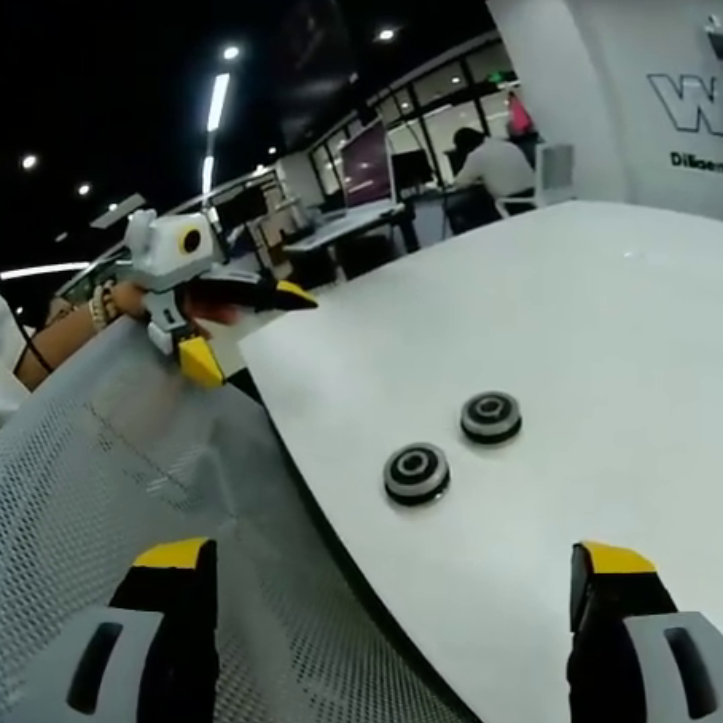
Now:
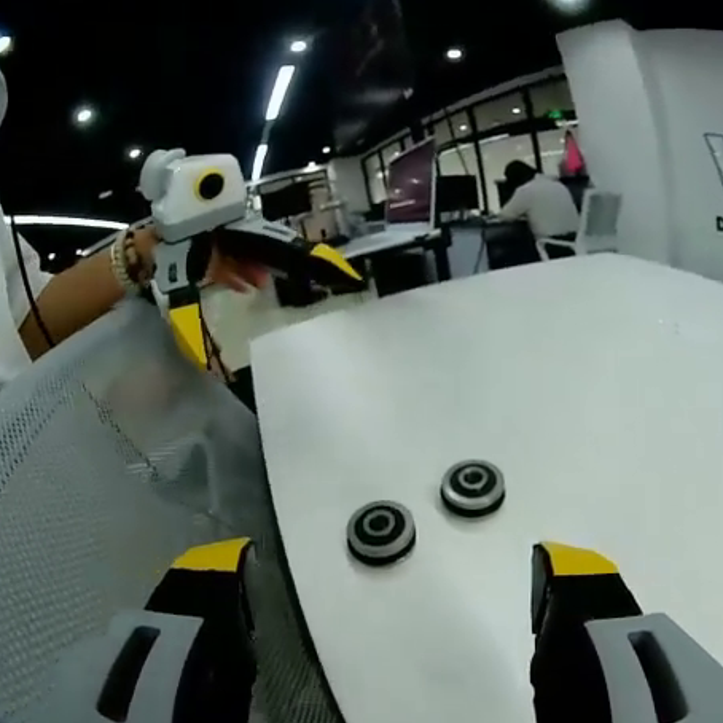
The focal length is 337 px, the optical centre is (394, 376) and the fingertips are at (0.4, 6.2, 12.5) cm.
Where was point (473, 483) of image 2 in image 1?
[490, 411]
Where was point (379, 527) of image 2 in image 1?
[414, 467]
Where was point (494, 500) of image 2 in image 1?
[512, 425]
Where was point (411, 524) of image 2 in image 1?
[443, 459]
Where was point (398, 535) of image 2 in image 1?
[433, 471]
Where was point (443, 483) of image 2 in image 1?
[462, 416]
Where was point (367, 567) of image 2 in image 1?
[407, 507]
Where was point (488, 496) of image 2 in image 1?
[506, 420]
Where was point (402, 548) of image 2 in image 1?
[438, 483]
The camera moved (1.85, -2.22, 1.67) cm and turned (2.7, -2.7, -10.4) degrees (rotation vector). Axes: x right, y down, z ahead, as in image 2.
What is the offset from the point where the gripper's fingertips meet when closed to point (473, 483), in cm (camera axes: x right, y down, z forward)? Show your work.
Match in image 1: (490, 411)
Lens distortion: too large to triangulate
Depth by eye ≈ 21.0 cm
Right of the camera ≈ 5.2 cm
Down from the camera ≈ 7.1 cm
Offset = (right, down, depth) − fingertips = (5.2, 7.1, 21.0) − (0.4, 6.2, 12.5) = (4.8, 0.9, 8.5) cm
Is that point where the fingertips would close? no
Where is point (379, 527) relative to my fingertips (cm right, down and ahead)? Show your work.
Match in image 1: (414, 467)
Lens distortion: too large to triangulate
Depth by eye ≈ 19.0 cm
Right of the camera ≈ -0.9 cm
Down from the camera ≈ 9.2 cm
Offset = (right, down, depth) − fingertips = (-0.9, 9.2, 19.0) − (0.4, 6.2, 12.5) = (-1.3, 3.0, 6.5) cm
Is that point where the fingertips would close? no
